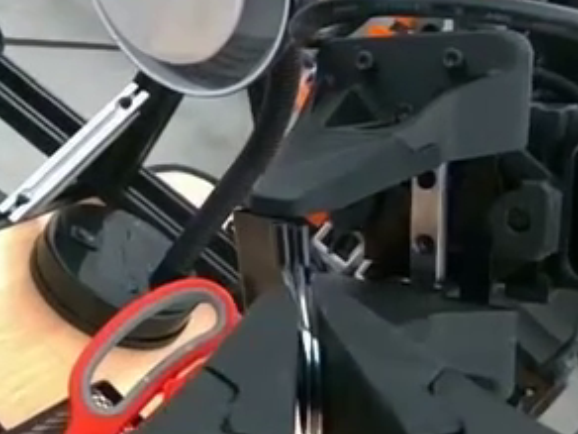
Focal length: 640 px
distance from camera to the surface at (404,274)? approximately 7.9 inches
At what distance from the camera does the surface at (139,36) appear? approximately 12.1 inches
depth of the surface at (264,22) approximately 11.3 inches
